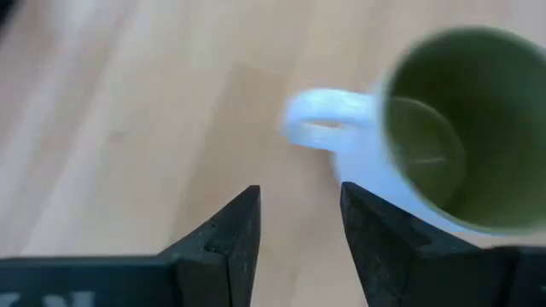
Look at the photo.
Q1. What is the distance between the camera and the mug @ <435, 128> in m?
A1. Around 0.191 m.

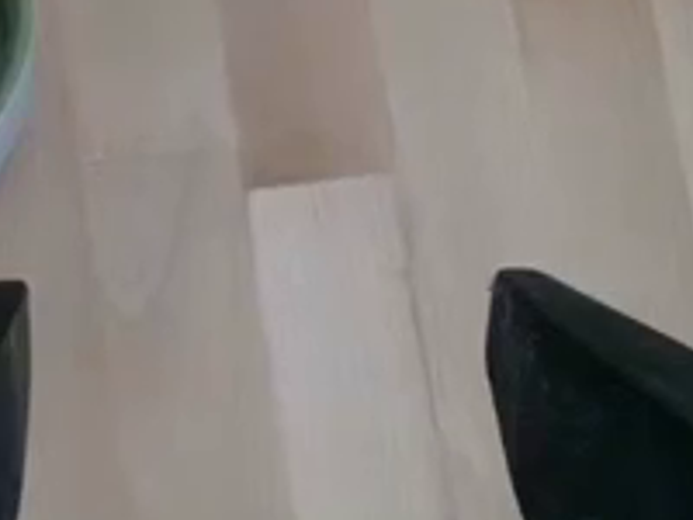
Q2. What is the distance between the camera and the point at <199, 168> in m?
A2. Around 0.327 m.

